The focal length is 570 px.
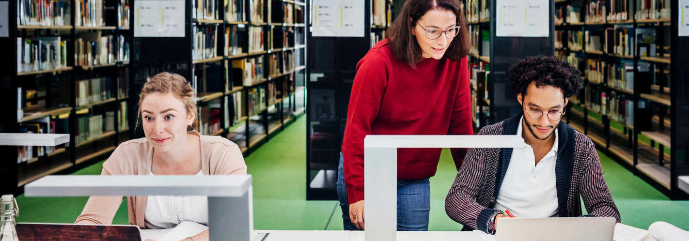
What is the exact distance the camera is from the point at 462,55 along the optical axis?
176 cm

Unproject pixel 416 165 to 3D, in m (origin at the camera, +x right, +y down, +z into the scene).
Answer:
(0.23, 0.14, 1.79)

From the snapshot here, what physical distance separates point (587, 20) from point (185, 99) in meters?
5.62

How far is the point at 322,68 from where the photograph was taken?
3896 mm

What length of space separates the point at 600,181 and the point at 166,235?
1231 millimetres

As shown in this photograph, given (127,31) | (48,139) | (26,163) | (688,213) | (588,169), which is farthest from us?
(127,31)

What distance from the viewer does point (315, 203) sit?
13.0 feet

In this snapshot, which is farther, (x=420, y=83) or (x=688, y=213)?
(x=688, y=213)

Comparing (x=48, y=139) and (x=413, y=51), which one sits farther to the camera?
(x=413, y=51)

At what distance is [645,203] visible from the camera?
3887 mm

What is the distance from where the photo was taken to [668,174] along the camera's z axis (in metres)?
4.39

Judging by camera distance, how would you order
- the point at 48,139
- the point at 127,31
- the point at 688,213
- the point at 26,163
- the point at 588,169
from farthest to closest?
the point at 127,31 → the point at 26,163 → the point at 688,213 → the point at 588,169 → the point at 48,139

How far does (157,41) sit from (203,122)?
1292mm

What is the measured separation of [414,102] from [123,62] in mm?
4235

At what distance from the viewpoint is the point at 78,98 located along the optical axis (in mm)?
4746

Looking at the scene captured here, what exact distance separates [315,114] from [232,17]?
1929 millimetres

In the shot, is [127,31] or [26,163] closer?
[26,163]

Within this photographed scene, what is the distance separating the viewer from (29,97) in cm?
468

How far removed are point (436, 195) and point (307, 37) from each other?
56.6 inches

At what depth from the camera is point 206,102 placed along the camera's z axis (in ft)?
17.1

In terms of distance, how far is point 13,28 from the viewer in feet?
12.6

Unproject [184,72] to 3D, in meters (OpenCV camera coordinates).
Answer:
(-1.06, -0.32, 3.79)

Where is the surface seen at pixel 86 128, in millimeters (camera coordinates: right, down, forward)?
(-2248, 70, 4977)
